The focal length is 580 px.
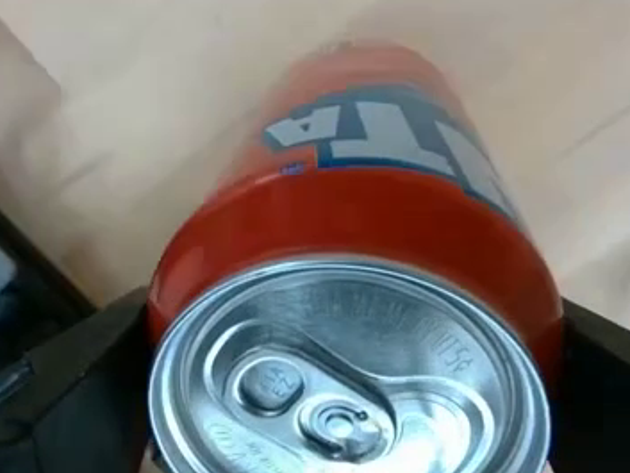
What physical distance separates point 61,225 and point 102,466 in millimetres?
192

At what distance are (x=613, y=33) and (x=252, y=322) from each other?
8.21 inches

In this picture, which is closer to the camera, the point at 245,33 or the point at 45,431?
the point at 45,431

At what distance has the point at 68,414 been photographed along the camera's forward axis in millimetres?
67

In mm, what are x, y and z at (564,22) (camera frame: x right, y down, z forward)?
(93, -80, 221)

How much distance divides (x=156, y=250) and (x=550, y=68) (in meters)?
0.177

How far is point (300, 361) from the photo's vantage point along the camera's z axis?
0.077 m

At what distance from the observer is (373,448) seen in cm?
8.2

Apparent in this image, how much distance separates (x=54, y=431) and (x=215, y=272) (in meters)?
0.027

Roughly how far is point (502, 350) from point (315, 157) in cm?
3.6

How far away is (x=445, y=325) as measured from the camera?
0.075 m

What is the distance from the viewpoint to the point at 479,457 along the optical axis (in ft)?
0.270

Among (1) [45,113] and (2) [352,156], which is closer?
(2) [352,156]

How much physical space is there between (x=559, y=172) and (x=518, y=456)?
7.30 inches

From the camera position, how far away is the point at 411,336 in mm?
76

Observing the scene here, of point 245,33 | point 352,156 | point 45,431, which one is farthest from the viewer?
point 245,33

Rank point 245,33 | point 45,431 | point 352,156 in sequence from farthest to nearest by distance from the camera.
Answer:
point 245,33 > point 352,156 > point 45,431

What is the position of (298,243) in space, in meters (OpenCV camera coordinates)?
(-0.002, 0.001, 0.073)

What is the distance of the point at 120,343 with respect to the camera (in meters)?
0.082

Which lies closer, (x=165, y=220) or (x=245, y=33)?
(x=245, y=33)

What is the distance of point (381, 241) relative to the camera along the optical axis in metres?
0.073

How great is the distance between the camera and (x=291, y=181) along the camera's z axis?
7.9cm

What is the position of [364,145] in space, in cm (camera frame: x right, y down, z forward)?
(0.7, -1.4, 8.7)
